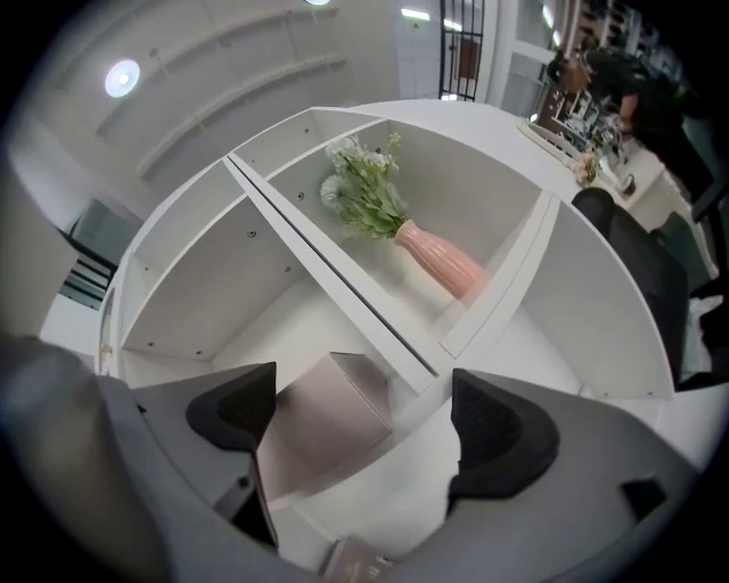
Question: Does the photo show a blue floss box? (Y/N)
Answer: N.

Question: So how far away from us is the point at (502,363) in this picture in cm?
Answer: About 29.7 cm.

